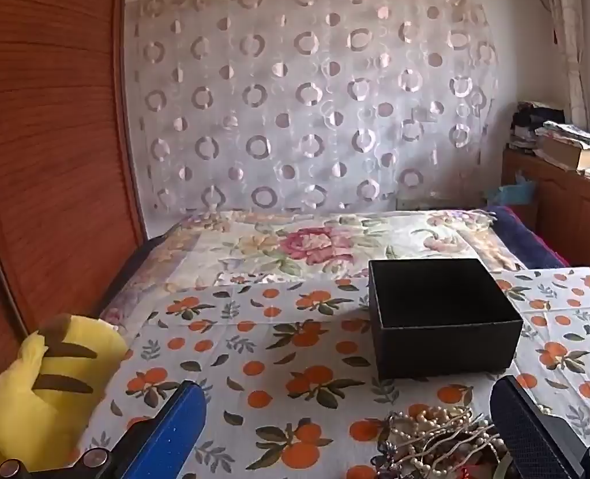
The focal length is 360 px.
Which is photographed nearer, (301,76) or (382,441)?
(382,441)

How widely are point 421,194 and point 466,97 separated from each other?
72.2 centimetres

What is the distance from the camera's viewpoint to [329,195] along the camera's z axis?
225.4 cm

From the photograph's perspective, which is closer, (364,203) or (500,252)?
(500,252)

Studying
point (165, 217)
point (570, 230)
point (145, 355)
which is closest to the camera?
point (145, 355)

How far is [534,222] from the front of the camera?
1730mm

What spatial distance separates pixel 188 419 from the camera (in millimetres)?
92

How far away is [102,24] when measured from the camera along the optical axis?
94.7cm

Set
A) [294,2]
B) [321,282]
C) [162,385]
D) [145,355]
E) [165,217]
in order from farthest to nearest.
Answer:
[165,217] > [294,2] > [321,282] > [145,355] > [162,385]

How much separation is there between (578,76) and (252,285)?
2.310m

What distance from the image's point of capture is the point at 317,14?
1.836 m

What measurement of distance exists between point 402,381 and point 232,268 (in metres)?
0.898

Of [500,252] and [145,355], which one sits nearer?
[145,355]

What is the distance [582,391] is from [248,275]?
95.1 centimetres

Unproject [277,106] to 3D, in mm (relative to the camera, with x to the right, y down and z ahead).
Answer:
(-123, -810, 2056)

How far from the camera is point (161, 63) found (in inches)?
76.77

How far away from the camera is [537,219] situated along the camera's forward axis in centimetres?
172.6

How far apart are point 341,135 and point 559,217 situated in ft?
4.482

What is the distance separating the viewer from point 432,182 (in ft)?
7.080

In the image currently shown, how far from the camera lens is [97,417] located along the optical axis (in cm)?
26.5

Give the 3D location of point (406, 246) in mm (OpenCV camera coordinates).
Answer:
(385, 22, 1185)

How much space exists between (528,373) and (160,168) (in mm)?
2306

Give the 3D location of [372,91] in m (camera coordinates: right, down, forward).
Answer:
(0.441, -0.914, 1.997)
